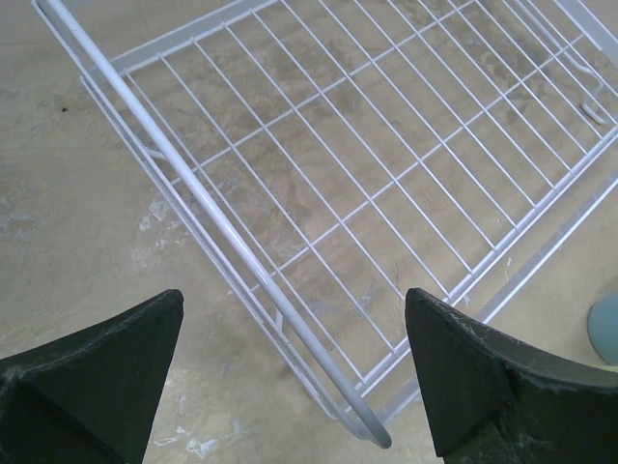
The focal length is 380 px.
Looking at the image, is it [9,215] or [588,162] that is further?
[588,162]

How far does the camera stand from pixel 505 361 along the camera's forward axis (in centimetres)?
7.8

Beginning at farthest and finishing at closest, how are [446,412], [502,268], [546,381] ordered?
[502,268] → [446,412] → [546,381]

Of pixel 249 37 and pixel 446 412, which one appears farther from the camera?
pixel 249 37

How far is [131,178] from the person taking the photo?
277mm

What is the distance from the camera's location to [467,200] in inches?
12.79

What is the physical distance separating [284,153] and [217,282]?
0.376 ft

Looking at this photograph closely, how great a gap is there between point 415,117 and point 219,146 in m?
0.176

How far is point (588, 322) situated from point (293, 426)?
0.258m

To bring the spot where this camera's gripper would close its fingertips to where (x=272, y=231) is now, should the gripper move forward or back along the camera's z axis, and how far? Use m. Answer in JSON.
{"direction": "forward", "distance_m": 0.136}

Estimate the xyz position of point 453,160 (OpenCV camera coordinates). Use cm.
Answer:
(12.4, -6.6, 33.4)

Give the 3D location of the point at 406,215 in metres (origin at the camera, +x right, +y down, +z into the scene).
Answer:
(0.076, -0.017, 0.310)

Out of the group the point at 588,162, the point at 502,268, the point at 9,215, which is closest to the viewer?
the point at 9,215

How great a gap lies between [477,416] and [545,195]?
32.0 centimetres

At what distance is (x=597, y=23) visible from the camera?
347 millimetres

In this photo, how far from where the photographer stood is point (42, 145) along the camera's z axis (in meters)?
0.272

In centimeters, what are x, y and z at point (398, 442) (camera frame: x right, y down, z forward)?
(5.9, 14.4, 25.9)

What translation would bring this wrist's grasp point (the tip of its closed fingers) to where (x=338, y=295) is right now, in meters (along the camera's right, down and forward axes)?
(0.026, 0.020, 0.132)

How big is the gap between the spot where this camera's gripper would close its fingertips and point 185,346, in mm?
139

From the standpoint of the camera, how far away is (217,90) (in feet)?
1.019

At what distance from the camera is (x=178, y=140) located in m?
0.287

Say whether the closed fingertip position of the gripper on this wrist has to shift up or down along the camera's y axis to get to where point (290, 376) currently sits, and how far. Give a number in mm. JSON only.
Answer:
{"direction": "down", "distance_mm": 72}

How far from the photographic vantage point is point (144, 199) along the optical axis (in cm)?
27.4

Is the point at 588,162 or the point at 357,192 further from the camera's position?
the point at 588,162

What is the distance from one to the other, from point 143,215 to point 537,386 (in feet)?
0.872

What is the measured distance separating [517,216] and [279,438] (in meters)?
0.266

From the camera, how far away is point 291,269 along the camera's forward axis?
0.917ft
